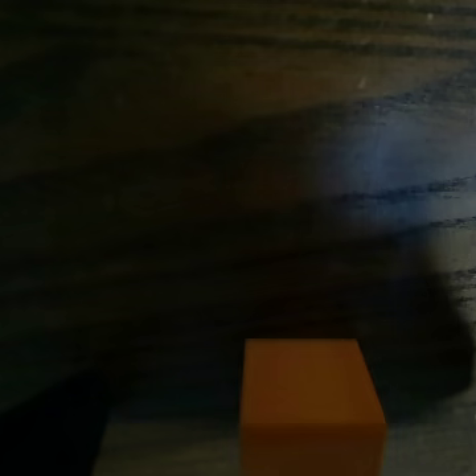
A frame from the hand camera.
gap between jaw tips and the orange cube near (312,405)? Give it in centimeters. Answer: I estimate 2.0 centimeters.
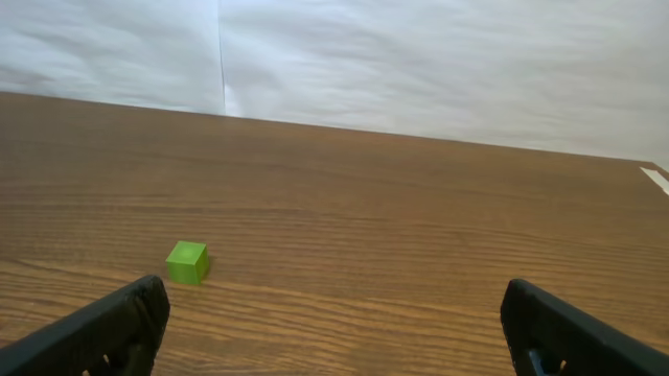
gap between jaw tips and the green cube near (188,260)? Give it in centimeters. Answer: I estimate 23.6 centimeters.
